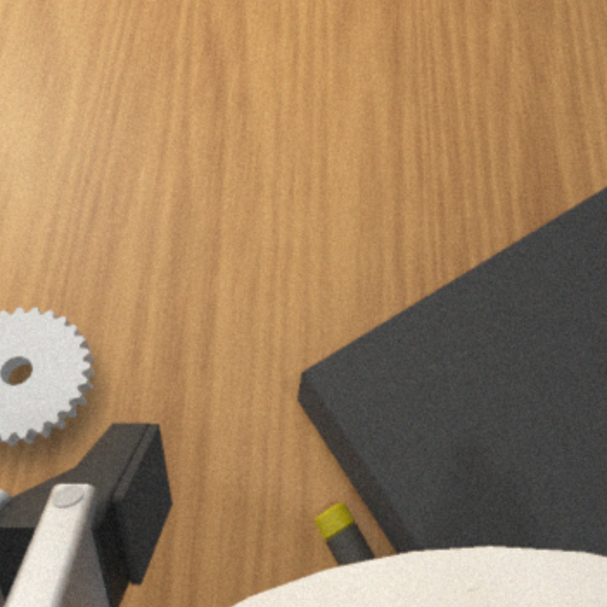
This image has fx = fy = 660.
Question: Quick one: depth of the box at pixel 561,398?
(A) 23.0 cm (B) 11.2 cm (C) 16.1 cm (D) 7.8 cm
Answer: A

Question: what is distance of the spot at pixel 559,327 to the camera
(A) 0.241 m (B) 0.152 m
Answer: A

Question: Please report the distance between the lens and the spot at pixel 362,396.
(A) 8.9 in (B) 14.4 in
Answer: A

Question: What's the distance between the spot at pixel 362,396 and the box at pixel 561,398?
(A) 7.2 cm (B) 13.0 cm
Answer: A

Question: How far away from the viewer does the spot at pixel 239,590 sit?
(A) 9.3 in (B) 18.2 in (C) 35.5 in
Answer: A

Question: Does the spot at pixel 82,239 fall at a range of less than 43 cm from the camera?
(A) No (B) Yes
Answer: B

